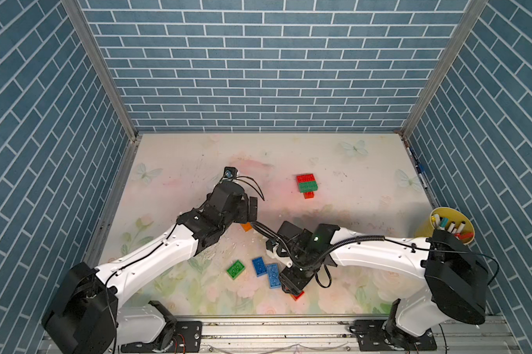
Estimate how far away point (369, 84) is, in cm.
108.3
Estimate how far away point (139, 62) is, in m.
1.011
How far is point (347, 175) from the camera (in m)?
1.098
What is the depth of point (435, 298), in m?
0.458
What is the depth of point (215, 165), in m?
1.131
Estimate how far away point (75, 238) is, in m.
0.887
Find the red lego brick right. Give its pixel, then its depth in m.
(306, 178), 1.039 m
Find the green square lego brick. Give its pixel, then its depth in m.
(234, 270), 0.852 m
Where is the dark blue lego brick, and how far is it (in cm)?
(260, 267), 85.6 cm
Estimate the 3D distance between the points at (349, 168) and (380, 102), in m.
0.296
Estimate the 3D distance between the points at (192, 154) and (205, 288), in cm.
52.6
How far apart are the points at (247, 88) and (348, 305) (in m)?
0.795
